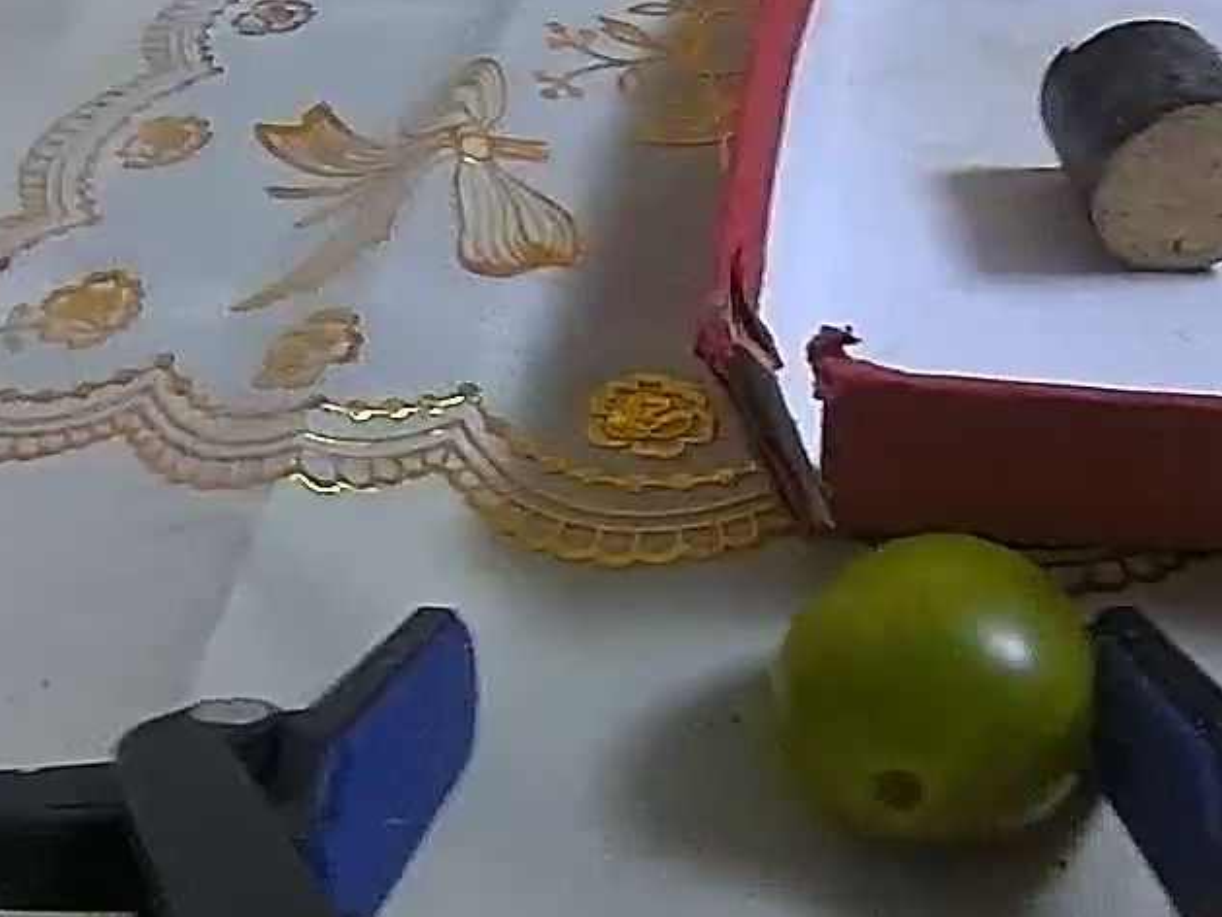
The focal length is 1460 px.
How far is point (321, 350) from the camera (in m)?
0.211
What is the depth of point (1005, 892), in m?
0.144
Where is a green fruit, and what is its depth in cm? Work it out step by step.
Pixel: (937, 677)
Opposite edges: (932, 535), (932, 840)
Span in pixels = 840 - 535 = 305 px
Actual span ~ 3.1 cm
Distance = focal length * actual span / span in pixels = 1460 * 3.1 / 305 = 14.8 cm
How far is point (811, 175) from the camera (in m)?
0.240
